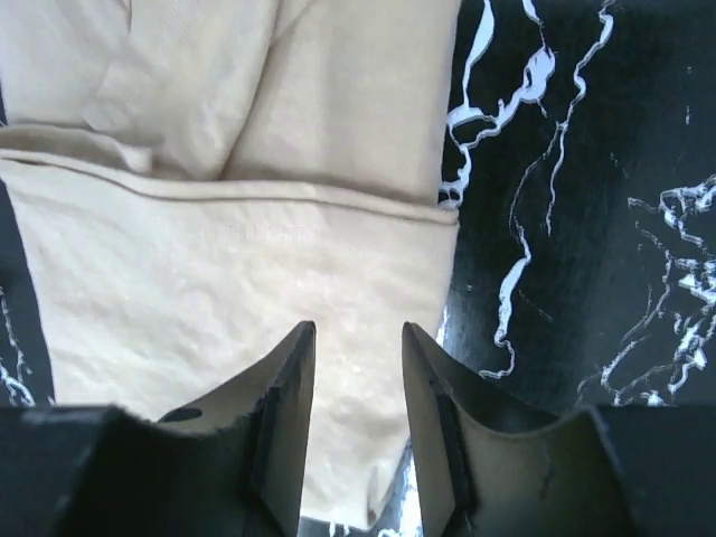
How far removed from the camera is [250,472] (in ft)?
0.21

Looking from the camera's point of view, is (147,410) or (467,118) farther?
(147,410)

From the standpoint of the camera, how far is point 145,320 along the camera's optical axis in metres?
0.26

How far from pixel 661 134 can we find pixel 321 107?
0.485 feet

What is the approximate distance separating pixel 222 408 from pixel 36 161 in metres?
0.21

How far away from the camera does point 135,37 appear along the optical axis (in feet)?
0.67

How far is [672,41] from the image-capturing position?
17.1 cm

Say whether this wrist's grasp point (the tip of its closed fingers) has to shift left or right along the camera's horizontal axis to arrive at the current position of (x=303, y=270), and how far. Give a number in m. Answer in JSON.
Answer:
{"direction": "left", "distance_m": 0.029}

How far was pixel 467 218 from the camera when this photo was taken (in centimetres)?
21.1

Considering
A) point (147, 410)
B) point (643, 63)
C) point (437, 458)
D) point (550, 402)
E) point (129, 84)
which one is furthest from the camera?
point (147, 410)

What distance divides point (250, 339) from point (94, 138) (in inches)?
5.14

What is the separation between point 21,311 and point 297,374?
0.897 ft

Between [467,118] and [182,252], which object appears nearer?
[467,118]

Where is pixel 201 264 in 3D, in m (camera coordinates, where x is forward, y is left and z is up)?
(0.239, 0.088, 0.005)

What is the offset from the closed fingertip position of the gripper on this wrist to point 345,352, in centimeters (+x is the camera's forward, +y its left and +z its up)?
(9.6, 0.8, -2.5)

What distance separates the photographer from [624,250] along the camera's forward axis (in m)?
0.20

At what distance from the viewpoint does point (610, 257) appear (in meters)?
0.20

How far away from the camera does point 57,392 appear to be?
283mm

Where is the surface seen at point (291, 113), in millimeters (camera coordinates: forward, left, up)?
(205, 33, 75)

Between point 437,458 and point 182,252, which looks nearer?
point 437,458

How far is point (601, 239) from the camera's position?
7.99 inches

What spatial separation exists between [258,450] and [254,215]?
0.555 ft

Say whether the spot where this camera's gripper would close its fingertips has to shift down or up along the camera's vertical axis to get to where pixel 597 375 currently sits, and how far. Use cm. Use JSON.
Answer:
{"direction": "down", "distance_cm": 3.4}

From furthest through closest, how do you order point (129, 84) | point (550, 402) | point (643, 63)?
point (550, 402)
point (129, 84)
point (643, 63)

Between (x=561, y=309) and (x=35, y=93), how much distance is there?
0.952 feet

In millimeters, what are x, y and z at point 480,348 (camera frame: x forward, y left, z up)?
(234, -63, -40)

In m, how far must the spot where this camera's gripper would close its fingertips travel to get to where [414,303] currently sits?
0.08
